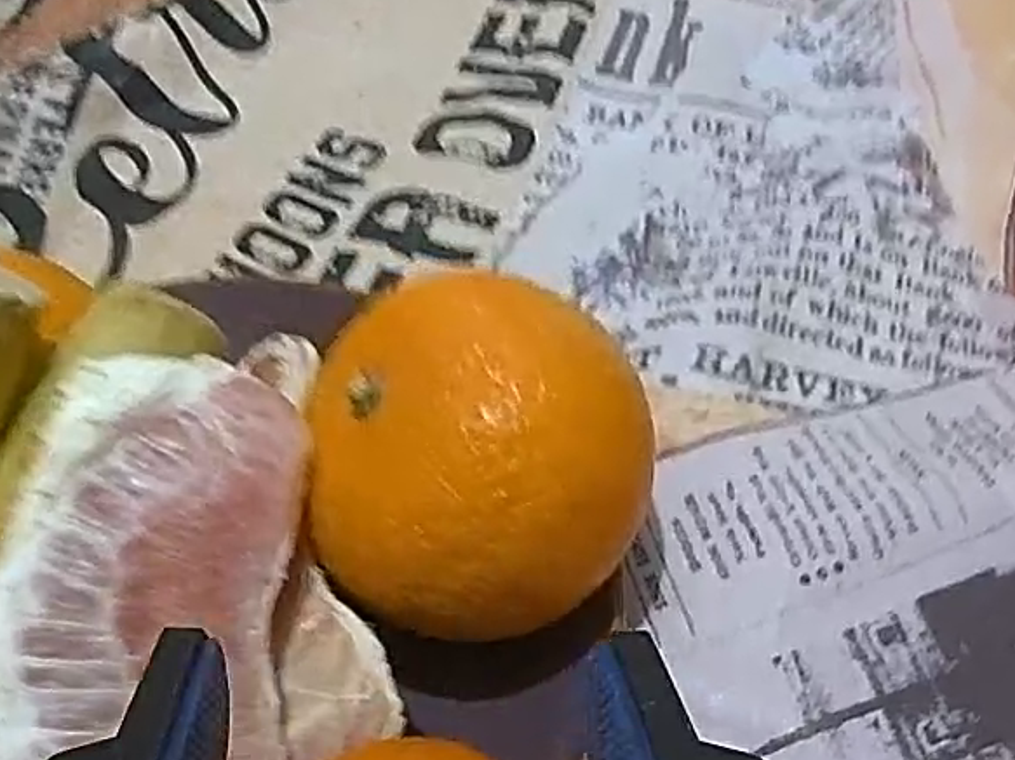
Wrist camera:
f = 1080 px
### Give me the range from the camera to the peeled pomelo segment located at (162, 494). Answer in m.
It's about 0.171 m away.

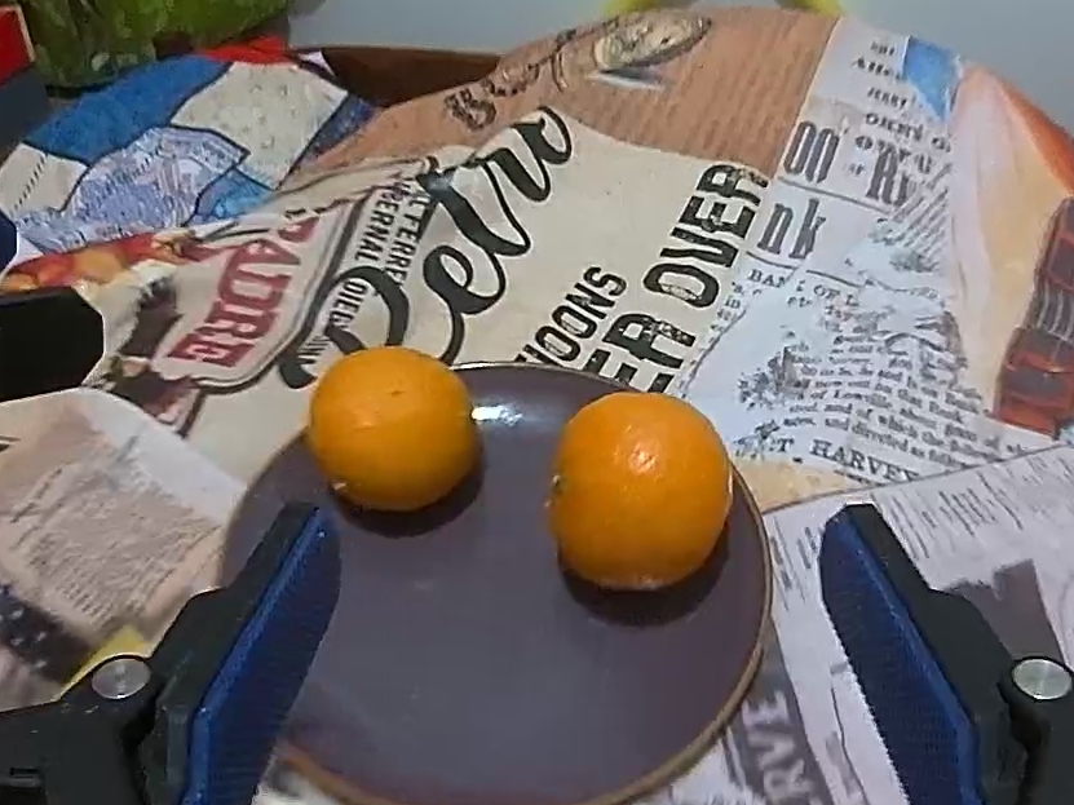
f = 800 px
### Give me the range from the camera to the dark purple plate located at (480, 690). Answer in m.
It's about 0.241 m away.

